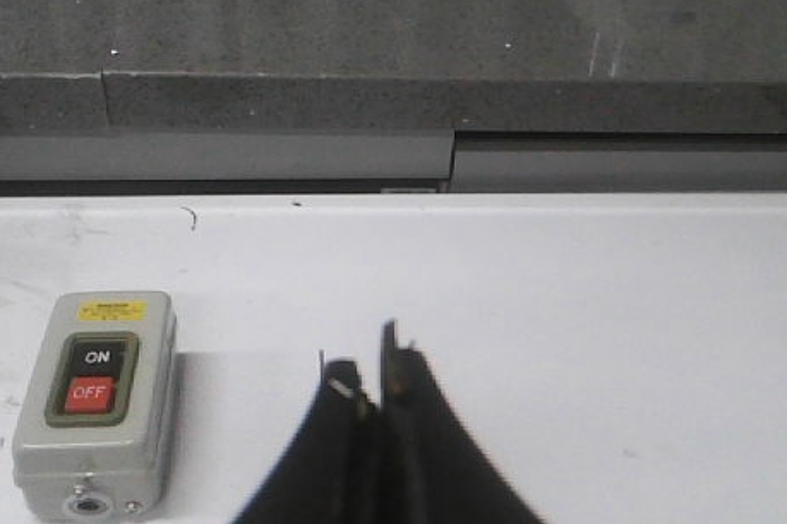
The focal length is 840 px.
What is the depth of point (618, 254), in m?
0.545
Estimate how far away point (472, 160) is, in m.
0.590
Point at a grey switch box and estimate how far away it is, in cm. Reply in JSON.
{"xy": [95, 425], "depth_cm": 35.1}
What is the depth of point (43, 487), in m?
0.355
